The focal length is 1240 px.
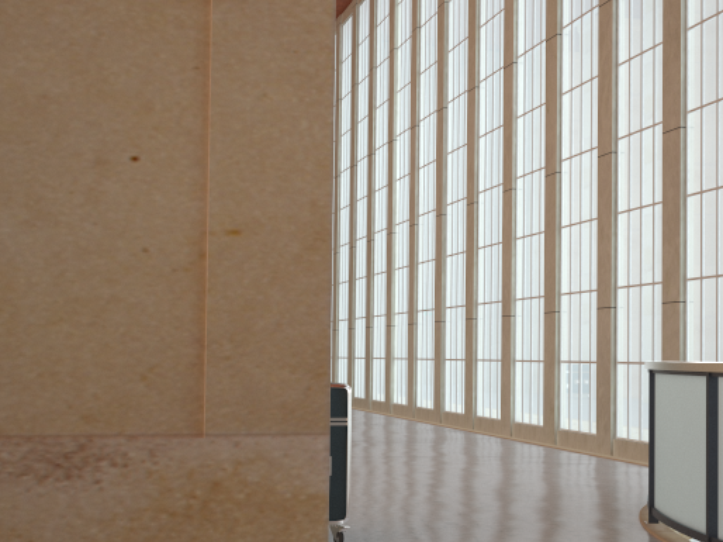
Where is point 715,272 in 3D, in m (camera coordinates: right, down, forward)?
(6.75, 0.02, 23.39)

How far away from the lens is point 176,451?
5.35 metres

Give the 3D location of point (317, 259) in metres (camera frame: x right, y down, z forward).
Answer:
(-0.19, -0.05, 5.54)

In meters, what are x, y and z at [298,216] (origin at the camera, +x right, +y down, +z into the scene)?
(-0.27, -0.24, 5.54)

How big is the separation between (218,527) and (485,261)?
31612 mm

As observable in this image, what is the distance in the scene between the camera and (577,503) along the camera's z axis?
50.0ft

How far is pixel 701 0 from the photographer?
24.2m

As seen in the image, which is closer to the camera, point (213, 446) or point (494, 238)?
point (213, 446)

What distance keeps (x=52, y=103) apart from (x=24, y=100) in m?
0.11

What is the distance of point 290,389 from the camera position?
18.0ft

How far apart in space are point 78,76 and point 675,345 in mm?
20691

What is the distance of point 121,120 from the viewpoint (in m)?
5.42

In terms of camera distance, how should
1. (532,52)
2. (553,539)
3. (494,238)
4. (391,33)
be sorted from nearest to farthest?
(553,539) → (532,52) → (494,238) → (391,33)

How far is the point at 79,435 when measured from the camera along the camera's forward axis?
530 cm

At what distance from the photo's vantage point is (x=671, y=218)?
24902 mm

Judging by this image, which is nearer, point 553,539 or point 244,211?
point 244,211

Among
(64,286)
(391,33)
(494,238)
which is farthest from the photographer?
(391,33)

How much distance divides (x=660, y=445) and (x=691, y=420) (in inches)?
49.6

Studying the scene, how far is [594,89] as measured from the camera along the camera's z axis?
29.3 m

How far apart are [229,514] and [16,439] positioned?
0.94 metres

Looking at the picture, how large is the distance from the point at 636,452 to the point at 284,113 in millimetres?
22071

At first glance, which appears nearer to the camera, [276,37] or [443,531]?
[276,37]

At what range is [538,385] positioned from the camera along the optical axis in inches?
1269
